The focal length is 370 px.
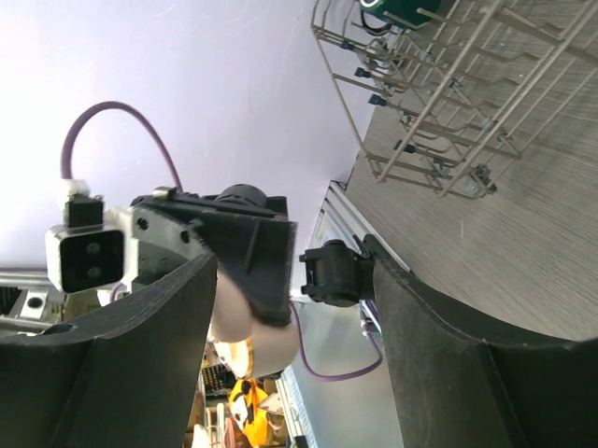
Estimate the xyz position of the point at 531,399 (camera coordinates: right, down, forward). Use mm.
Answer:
(34, 26, 53)

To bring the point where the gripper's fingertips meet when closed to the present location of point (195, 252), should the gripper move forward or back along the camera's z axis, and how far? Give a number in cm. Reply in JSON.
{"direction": "forward", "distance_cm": 5.5}

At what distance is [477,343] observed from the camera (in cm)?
6.2

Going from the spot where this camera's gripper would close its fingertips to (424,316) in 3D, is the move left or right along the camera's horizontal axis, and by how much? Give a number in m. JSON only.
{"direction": "right", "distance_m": 0.033}

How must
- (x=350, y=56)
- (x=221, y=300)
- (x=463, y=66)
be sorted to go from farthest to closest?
(x=350, y=56) > (x=463, y=66) > (x=221, y=300)

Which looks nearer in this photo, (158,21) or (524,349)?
(524,349)

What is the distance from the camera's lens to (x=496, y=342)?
0.207ft

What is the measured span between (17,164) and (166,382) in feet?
2.38

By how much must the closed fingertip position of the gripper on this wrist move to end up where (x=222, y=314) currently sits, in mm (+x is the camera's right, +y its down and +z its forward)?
(-31, 22, 10)

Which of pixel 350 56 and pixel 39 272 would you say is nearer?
pixel 350 56

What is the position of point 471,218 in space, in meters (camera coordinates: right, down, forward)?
(0.212, -0.006, 0.451)

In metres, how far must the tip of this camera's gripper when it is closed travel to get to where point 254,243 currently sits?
0.07

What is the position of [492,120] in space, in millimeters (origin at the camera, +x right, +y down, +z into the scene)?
(205, -110, 387)

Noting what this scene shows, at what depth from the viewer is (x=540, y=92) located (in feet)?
1.24

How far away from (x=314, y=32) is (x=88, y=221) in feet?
1.69

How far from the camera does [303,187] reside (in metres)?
0.81

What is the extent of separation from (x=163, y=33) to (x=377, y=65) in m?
0.36

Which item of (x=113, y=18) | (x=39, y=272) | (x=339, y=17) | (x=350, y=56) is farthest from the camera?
(x=39, y=272)

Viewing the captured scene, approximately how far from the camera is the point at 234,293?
17.0 centimetres

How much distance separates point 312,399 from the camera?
0.81 meters

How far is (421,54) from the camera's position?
0.51 metres

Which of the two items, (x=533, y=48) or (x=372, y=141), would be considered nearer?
(x=533, y=48)

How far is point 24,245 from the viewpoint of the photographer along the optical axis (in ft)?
2.33

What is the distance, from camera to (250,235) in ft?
0.73

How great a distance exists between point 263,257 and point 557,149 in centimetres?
32.8

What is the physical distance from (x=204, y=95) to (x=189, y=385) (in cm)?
63.4

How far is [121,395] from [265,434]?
300.7 centimetres
